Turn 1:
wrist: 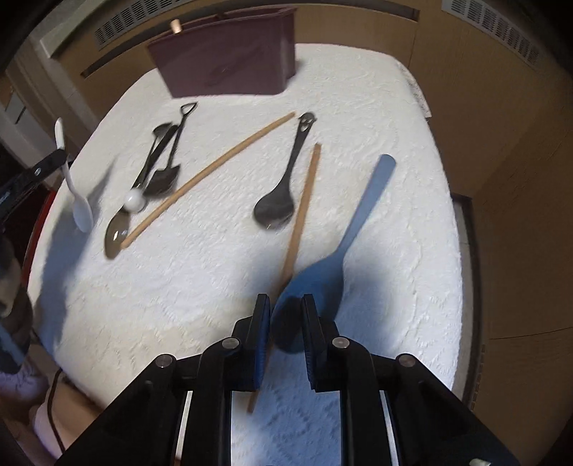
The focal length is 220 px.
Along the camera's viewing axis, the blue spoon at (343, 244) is 0.144 m out.
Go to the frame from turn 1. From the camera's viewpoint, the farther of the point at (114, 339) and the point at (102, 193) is the point at (102, 193).
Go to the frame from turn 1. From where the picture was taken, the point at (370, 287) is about 0.132 m away.
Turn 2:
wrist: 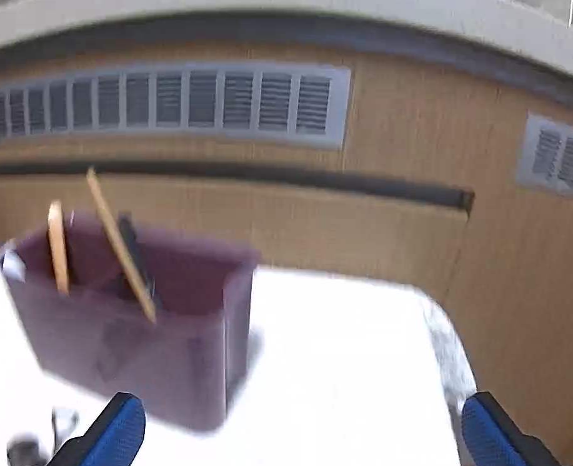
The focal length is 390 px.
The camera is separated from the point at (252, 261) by 0.252 m.
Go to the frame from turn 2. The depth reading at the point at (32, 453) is 0.194 m.
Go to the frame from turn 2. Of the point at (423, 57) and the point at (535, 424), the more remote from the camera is the point at (535, 424).
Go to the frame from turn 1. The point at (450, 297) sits 0.122 m from the camera.
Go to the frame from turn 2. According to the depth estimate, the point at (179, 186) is 0.422 m from the camera.
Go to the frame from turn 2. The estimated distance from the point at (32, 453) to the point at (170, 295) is 0.162 m.
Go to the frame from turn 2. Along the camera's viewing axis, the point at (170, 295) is 0.278 m out.
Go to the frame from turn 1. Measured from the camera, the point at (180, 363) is 0.065 m away.
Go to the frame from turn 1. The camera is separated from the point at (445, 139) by 0.428 m.
